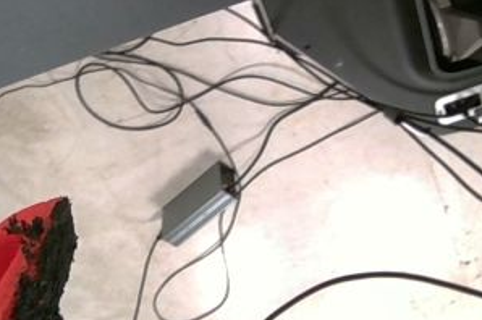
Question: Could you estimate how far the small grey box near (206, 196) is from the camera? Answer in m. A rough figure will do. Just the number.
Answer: 1.54

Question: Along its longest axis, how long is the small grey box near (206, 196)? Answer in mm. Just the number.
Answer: 235

